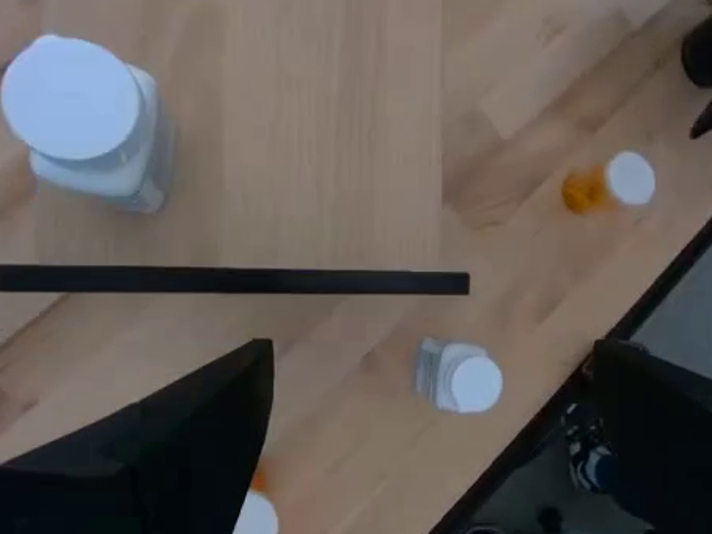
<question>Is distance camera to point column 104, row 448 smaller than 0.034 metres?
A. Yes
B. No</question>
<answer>B.</answer>
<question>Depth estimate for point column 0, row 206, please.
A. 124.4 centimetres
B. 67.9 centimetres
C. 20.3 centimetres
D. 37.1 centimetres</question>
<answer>D.</answer>
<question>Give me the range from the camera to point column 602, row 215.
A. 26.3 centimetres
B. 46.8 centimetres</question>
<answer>B.</answer>
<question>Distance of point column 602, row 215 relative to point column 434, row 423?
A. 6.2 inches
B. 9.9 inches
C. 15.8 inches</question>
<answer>B.</answer>
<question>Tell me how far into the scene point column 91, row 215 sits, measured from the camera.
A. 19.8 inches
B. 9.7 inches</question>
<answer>B.</answer>
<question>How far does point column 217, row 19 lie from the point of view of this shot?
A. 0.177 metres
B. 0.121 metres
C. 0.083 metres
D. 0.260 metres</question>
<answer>D.</answer>
